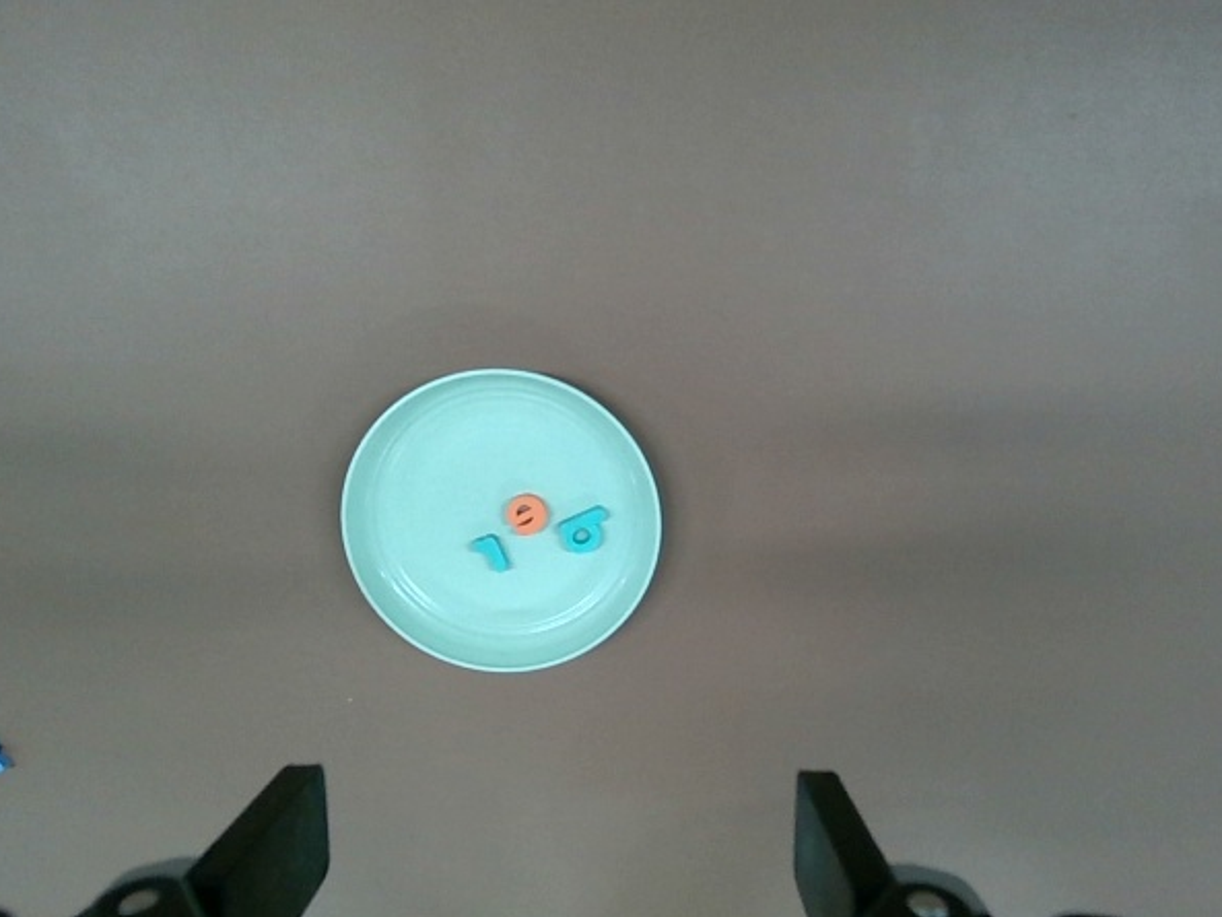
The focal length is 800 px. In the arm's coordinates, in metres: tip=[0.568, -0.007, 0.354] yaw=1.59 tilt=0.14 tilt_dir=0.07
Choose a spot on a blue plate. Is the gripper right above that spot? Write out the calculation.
Blue plate: at (503, 514)
Going straight down, the gripper lands at: (593, 451)
Error right in the image ~ -0.059 m
Error up in the image ~ -0.042 m
Image right, in the arm's axes = (cos(yaw), sin(yaw)) = (cos(1.59), sin(1.59)) = (-0.019, 1.000)
Image up, in the arm's axes = (-sin(yaw), cos(yaw)) = (-1.000, -0.019)
Move = error right * image right + error up * image up = -0.059 * (-0.019, 1.000) + (-0.042) * (-1.000, -0.019) = (0.043, -0.058) m
New position = tip + move = (0.568, -0.007) + (0.043, -0.058) = (0.611, -0.065) m
Distance to move = sqrt(0.043**2 + (-0.058)**2) = 0.072 m
Lined up (within 0.02 m)? 0.072 >= 0.02, so no
